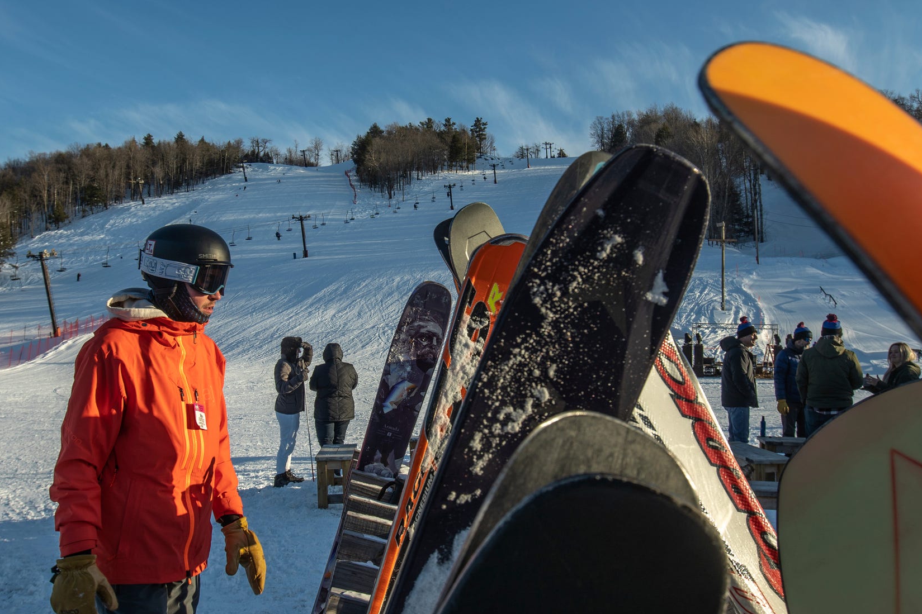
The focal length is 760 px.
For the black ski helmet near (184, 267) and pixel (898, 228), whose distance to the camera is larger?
black ski helmet near (184, 267)

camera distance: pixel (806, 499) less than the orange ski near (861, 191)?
no

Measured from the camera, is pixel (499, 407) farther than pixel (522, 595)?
yes

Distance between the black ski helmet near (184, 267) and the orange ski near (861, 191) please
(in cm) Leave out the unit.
149.3

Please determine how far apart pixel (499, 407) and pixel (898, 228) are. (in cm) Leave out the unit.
51.0

